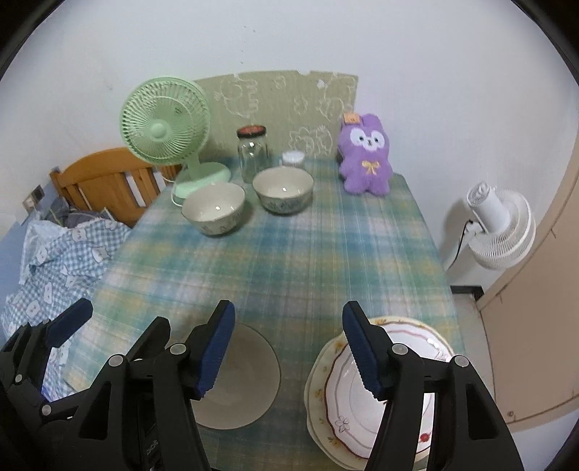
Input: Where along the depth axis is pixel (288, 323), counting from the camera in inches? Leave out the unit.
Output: 12.3
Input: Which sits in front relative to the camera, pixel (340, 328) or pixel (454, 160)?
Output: pixel (340, 328)
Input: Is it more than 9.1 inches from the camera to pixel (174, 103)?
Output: yep
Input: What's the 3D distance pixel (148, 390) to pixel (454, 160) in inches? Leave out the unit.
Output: 32.6
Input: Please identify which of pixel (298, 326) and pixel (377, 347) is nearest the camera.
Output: pixel (377, 347)
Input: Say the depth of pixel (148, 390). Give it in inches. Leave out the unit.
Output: 2.4
